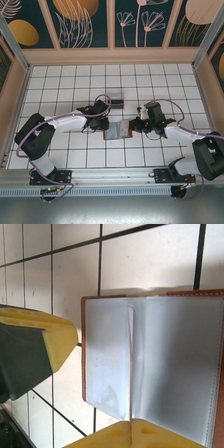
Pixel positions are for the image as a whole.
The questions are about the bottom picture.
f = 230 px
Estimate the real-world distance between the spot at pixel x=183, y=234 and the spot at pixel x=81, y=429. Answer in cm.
22 cm
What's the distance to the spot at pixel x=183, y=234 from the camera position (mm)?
140 mm
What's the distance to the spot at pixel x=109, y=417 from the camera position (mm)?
210 mm
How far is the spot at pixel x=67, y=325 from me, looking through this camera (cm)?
19 cm
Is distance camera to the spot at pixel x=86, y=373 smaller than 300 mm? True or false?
true
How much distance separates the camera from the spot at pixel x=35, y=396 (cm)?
37 cm
